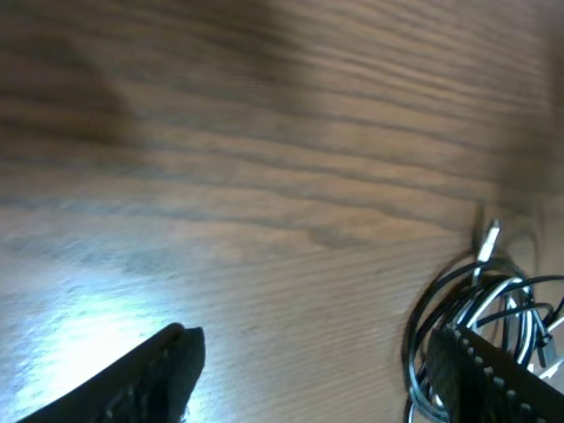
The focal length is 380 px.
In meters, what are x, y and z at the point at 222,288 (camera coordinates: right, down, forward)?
(-0.025, 0.033, 0.167)

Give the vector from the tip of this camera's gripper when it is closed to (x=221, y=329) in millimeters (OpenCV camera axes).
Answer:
(-34, 18, 76)

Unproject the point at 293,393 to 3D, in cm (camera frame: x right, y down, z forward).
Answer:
(0.6, 9.5, 19.9)

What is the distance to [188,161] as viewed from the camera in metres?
0.149

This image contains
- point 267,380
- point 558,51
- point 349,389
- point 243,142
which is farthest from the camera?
point 558,51

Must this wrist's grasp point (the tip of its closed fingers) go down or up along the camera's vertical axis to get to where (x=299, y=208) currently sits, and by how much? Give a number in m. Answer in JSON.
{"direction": "up", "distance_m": 0.035}

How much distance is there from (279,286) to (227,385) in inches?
2.03

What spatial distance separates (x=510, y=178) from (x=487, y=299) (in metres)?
0.086

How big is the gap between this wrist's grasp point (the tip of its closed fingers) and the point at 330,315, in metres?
0.108

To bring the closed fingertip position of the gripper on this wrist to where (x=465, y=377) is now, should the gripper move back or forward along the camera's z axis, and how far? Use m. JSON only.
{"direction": "back", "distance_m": 0.018}

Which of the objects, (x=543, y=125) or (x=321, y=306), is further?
(x=543, y=125)

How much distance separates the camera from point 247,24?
0.485ft

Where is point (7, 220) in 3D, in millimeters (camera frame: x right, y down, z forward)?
(-85, 3, 127)

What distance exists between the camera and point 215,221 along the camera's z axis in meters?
0.159

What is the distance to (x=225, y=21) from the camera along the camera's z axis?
14.4cm

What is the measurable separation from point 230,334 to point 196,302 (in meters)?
0.024

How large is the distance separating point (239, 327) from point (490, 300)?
0.575 feet

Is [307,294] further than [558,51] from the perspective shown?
No

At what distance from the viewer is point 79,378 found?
147mm

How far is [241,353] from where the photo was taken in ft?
0.585

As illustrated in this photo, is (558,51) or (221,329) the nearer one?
(221,329)

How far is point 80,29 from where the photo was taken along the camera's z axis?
12.5 cm

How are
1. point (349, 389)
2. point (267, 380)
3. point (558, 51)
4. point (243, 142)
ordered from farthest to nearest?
point (558, 51)
point (349, 389)
point (267, 380)
point (243, 142)

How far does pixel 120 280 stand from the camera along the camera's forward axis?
147 millimetres

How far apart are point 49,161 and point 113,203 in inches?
0.90

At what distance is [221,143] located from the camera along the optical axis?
0.153 m

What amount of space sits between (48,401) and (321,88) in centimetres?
16.1
